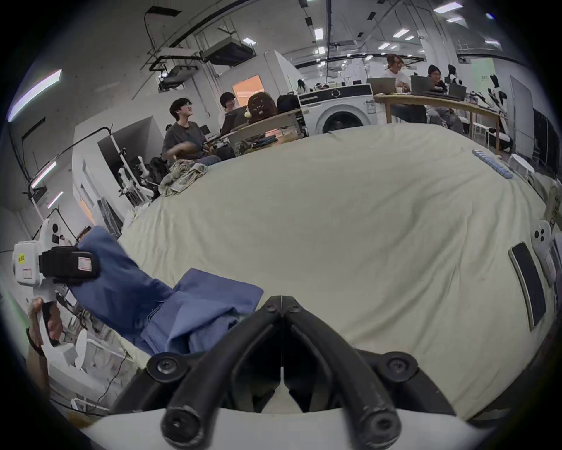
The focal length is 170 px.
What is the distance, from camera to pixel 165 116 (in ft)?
11.608

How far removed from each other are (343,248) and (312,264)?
51 mm

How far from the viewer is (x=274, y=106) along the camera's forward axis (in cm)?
121.8

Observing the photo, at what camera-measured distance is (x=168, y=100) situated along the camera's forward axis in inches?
138.64

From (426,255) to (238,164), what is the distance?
86.3 centimetres

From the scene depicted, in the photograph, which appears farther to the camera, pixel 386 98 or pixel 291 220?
pixel 386 98

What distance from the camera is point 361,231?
238mm

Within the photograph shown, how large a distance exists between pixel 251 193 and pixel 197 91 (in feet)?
22.232

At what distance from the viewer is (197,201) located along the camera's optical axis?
0.589m

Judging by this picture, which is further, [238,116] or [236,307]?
[238,116]

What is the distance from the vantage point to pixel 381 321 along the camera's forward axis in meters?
0.136

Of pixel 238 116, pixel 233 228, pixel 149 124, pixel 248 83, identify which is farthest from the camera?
pixel 248 83

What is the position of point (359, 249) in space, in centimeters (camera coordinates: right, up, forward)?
(11.1, -3.4, 21.6)

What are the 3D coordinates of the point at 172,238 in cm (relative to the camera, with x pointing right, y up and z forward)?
(-31.8, -4.1, 42.4)

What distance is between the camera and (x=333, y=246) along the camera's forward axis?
23.7 centimetres

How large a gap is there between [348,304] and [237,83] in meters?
6.992

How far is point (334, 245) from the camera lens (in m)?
0.237

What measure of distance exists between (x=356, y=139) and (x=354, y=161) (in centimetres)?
25.1

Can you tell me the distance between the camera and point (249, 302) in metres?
0.203

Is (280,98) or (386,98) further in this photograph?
(280,98)

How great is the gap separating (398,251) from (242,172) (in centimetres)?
65.0

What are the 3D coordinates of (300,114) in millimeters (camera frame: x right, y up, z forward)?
(172, 952, 1233)

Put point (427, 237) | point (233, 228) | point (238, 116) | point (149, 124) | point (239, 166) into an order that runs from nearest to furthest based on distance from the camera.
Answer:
point (427, 237)
point (233, 228)
point (239, 166)
point (238, 116)
point (149, 124)
